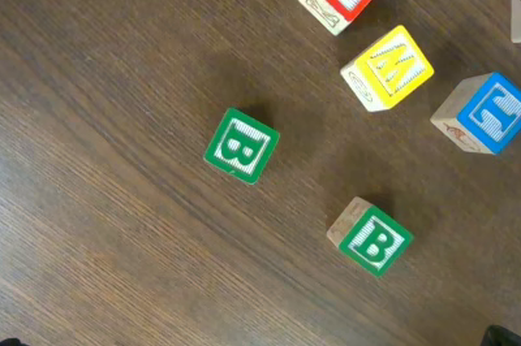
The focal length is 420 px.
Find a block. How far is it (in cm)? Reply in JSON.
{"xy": [486, 111], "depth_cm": 21.3}
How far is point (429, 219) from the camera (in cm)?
25.5
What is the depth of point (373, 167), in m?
0.25
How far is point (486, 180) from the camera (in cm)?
25.1
